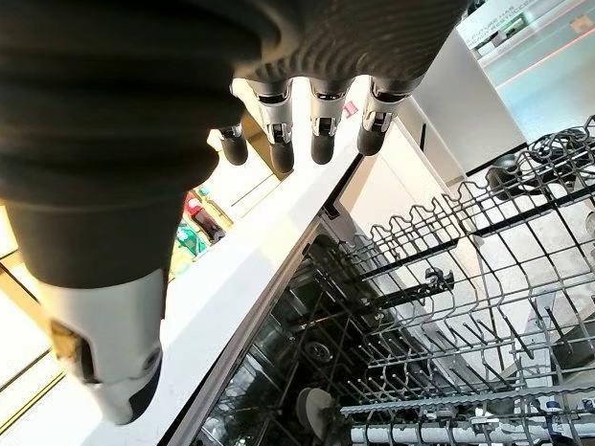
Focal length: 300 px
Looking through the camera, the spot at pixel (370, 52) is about 8.4 cm away.
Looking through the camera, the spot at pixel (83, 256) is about 5.7 cm away.
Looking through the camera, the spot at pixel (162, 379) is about 24.3 cm away.
